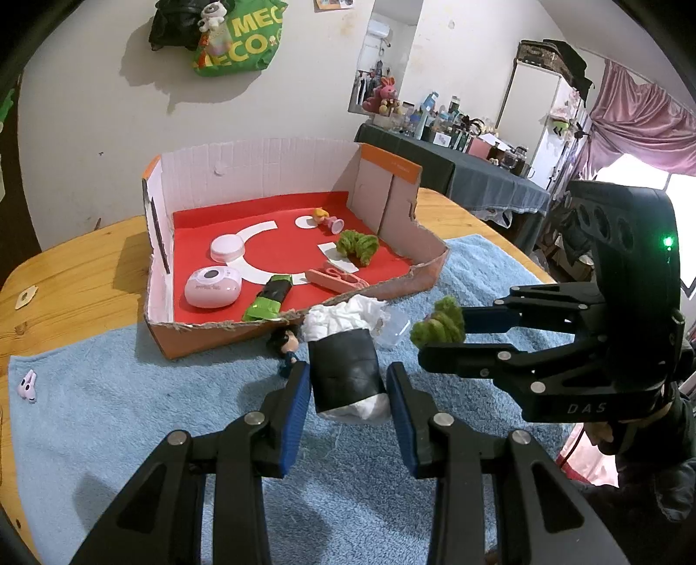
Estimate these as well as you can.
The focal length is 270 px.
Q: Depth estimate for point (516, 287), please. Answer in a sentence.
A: Point (516, 287) sits about 17.4 cm away.
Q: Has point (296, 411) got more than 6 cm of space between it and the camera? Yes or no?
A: yes
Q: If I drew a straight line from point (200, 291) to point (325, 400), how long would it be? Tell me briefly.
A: About 14.7 cm.
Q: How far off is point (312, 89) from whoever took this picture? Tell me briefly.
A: Close to 95.6 cm.
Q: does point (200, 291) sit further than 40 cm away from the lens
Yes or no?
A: no
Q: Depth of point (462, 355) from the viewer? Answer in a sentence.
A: It's about 12.9 cm away.
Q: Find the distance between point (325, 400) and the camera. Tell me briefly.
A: Maybe 11.0 cm.
